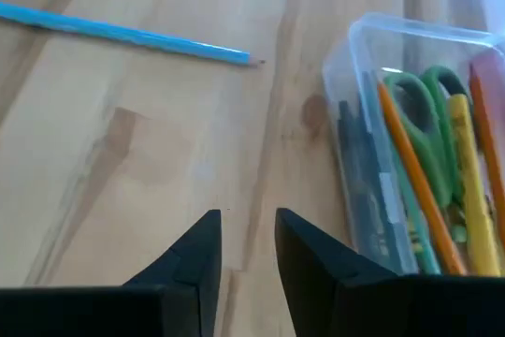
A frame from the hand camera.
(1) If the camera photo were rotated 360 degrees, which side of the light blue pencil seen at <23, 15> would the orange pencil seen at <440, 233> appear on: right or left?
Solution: Right.
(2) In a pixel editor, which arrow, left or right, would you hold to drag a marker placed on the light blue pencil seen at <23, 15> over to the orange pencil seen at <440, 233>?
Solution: Right.
